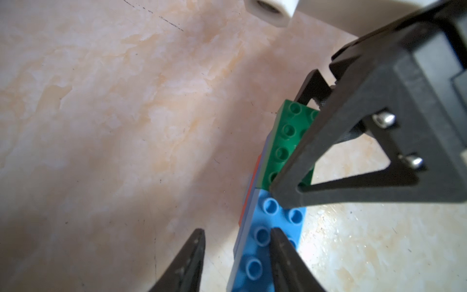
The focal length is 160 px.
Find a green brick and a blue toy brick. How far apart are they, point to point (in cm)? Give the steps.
Green brick: at (295, 117), depth ≈ 11.5 cm
Blue toy brick: at (250, 277), depth ≈ 9.0 cm
Offset in the image plane ≈ 9.3 cm
Depth offset = 11.5 - 9.0 = 2.5 cm
Distance = sqrt(offset in the image plane^2 + depth offset^2) = sqrt(9.3^2 + 2.5^2) = 9.6 cm
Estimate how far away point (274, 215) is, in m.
0.100
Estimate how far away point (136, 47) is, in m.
0.219
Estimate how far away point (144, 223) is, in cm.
16.4
